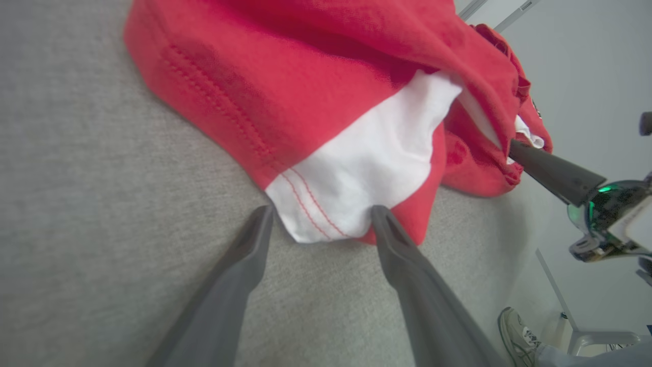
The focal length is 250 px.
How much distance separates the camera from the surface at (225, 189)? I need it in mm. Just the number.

93

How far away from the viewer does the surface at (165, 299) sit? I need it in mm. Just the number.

74

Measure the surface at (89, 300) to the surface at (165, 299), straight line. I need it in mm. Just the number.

18

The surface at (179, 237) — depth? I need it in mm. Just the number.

81

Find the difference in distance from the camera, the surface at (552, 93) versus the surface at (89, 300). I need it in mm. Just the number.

693

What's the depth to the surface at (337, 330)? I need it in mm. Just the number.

105

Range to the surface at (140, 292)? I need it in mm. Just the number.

71

